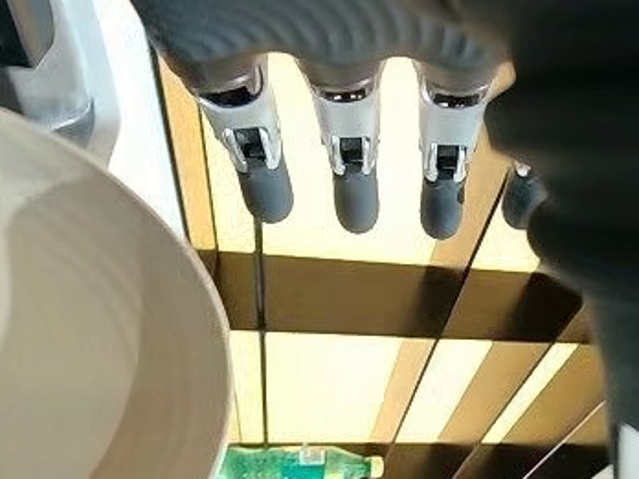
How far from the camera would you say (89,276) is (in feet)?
0.680

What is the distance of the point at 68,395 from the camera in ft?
0.620

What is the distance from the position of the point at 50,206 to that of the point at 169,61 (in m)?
0.118

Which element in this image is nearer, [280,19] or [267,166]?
[280,19]

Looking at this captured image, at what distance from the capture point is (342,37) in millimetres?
94

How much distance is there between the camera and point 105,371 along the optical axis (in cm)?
19.4

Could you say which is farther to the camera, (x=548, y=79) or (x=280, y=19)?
(x=280, y=19)

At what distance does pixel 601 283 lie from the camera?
5.9cm

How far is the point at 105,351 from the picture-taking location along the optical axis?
19.8 centimetres

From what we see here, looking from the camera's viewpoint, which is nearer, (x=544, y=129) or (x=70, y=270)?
(x=544, y=129)

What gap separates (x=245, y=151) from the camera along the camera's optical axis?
0.533 ft

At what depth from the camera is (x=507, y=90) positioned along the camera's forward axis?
6.5 cm

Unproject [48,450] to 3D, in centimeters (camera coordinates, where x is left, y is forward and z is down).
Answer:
(8.1, 17.7, 6.4)

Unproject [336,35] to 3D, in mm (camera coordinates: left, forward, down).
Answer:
(-3, 93, -30)

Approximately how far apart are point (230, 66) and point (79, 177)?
119mm

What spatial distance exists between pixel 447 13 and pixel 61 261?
175mm

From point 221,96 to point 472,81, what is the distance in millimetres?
56

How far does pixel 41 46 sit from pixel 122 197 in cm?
14.2

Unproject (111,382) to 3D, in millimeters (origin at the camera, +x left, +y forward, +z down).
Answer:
(67, 192, 47)

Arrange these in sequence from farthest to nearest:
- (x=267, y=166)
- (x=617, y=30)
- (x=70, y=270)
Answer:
(x=70, y=270) > (x=267, y=166) > (x=617, y=30)

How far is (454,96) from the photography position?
0.149 metres

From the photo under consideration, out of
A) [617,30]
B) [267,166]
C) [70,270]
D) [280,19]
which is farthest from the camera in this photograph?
[70,270]
